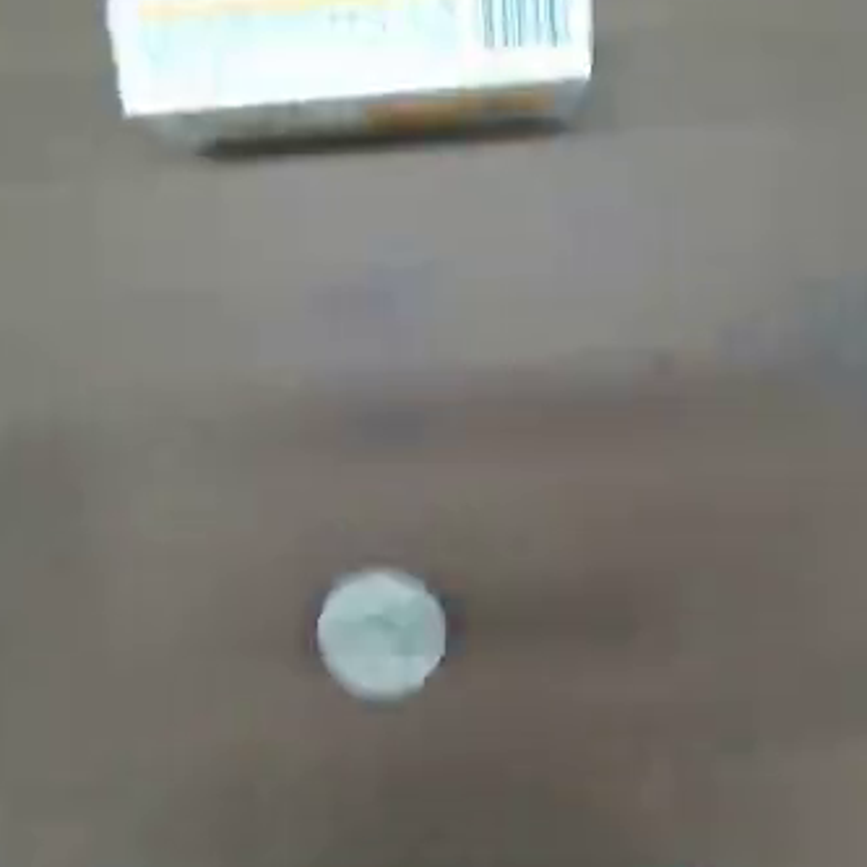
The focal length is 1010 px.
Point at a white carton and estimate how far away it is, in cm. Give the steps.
Location: (350, 45)
Edge pixels: (115, 75), (592, 37)
Apparent size = √((592 - 115)² + (75 - 37)²) = 479 px
Actual size ≈ 15.8 cm
Depth = focal length × actual size / apparent size = 1010 × 15.8 / 479 = 33.3 cm
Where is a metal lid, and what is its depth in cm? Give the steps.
Location: (381, 633)
Edge pixels: (381, 568), (381, 699)
Apparent size = 699 - 568 = 131 px
Actual size ≈ 6.3 cm
Depth = focal length × actual size / apparent size = 1010 × 6.3 / 131 = 48.6 cm
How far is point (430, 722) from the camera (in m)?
0.499
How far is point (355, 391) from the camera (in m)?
0.453
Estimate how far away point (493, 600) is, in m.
0.481
